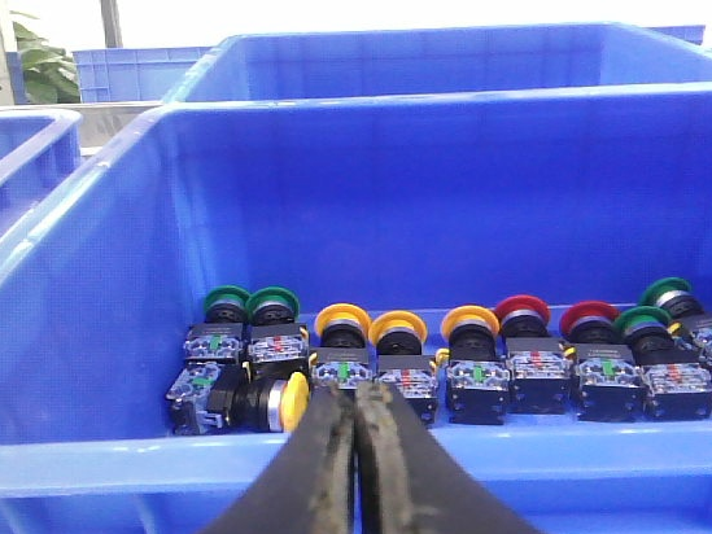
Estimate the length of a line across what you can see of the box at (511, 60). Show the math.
True size: about 42.1 cm
Opposite edges: (192, 71), (710, 54)
Apparent size = sqrt((710 - 192)^2 + (71 - 54)^2) = 518 px
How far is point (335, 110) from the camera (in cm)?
40.3
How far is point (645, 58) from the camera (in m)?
0.611
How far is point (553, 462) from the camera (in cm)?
14.1
